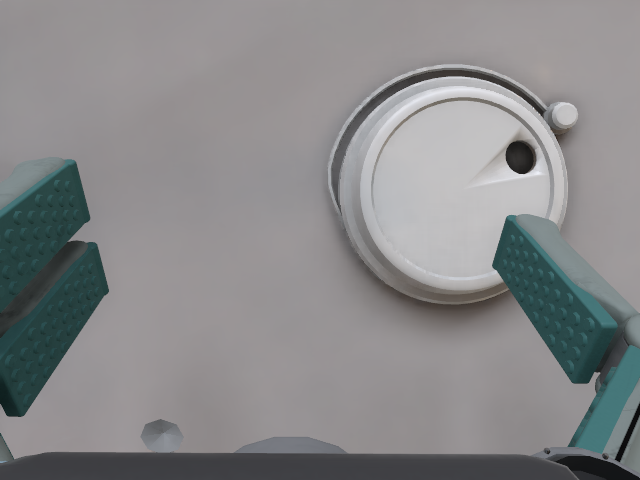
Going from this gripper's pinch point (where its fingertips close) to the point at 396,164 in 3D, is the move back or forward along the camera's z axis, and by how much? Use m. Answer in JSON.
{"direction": "forward", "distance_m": 0.036}

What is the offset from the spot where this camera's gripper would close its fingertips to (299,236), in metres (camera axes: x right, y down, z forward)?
(-0.003, 0.000, 0.054)

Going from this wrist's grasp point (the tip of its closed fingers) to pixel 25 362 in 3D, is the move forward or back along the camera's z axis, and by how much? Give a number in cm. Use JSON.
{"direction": "back", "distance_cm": 3.2}

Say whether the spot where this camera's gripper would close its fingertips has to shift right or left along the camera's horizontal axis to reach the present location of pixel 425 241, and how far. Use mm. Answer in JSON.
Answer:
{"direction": "right", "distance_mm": 46}

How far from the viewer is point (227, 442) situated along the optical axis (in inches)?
7.53

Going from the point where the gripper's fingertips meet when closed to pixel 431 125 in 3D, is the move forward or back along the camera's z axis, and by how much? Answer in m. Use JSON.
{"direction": "forward", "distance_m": 0.035}

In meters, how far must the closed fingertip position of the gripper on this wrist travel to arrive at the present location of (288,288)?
0.06

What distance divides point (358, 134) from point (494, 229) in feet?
0.21

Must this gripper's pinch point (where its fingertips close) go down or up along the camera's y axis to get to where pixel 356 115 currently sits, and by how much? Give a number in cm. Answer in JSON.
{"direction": "up", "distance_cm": 5.0}

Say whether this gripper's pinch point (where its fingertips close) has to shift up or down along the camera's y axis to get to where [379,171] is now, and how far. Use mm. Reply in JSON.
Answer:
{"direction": "up", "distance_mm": 25}

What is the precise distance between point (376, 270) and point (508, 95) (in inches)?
3.41

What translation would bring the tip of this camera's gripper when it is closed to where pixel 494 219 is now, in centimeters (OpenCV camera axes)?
(7.2, -0.6, 3.6)

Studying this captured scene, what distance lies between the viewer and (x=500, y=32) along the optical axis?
182mm

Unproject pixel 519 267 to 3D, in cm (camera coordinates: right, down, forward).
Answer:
(5.5, 0.8, 12.1)

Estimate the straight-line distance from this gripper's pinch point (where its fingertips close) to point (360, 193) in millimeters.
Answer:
45

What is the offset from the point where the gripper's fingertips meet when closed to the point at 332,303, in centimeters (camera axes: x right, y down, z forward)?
(1.1, 2.9, 5.5)

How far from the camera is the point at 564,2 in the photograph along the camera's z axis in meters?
0.18

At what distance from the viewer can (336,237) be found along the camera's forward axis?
0.19 metres

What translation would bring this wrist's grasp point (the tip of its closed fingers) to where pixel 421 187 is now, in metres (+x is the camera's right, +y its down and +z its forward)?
(0.045, -0.018, 0.036)

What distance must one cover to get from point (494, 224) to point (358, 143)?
0.06 m
